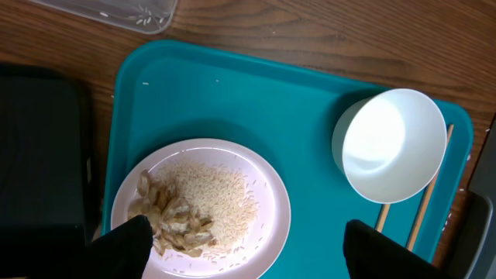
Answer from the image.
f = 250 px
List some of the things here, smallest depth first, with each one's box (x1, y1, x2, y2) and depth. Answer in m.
teal tray: [102, 40, 474, 278], 0.249 m
black plastic object: [0, 64, 98, 277], 0.251 m
white bowl: [111, 139, 291, 278], 0.295 m
white bowl: [332, 89, 446, 204], 0.299 m
wooden chopstick: [375, 204, 391, 232], 0.320 m
wooden chopstick: [407, 124, 454, 251], 0.329 m

